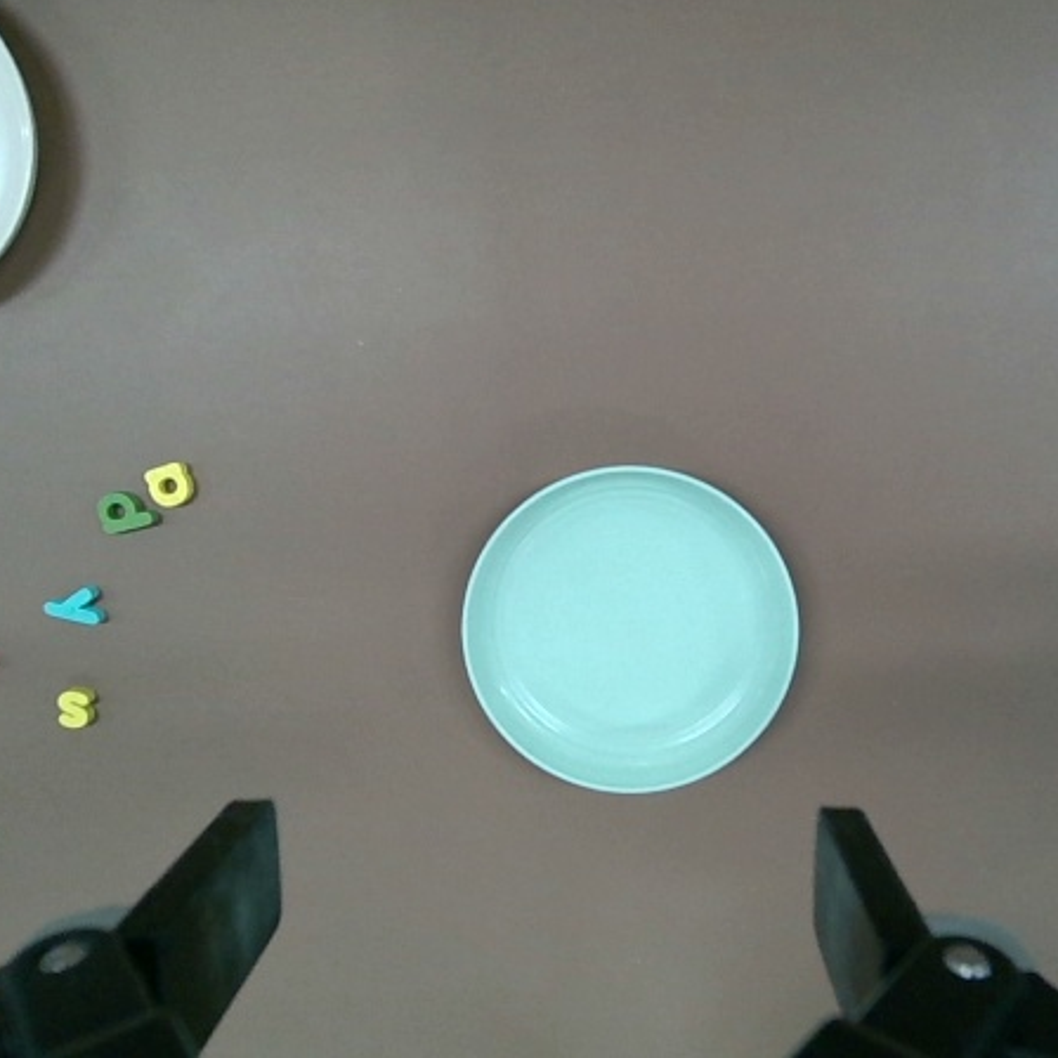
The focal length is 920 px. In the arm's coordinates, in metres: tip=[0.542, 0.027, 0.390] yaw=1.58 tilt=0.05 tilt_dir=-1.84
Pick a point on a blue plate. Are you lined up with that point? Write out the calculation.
Blue plate: pixel (634, 608)
Where the gripper would land: (620, 528)
Error right in the picture ≈ 0.008 m
Error up in the picture ≈ -0.049 m
Picture right, in the arm's axes = (cos(yaw), sin(yaw)) = (cos(1.58), sin(1.58)) = (-0.009, 1.000)
Picture up, in the arm's axes = (-sin(yaw), cos(yaw)) = (-1.000, -0.009)
Move = error right * picture right + error up * picture up = 0.008 * (-0.009, 1.000) + (-0.049) * (-1.000, -0.009) = (0.049, 0.008) m
Goal = tip + move = (0.542, 0.027) + (0.049, 0.008) = (0.591, 0.035) m
Distance to move = sqrt(0.049^2 + 0.008^2) = 0.050 m
Lined up (within 0.02 m)? 0.050 >= 0.02, so no
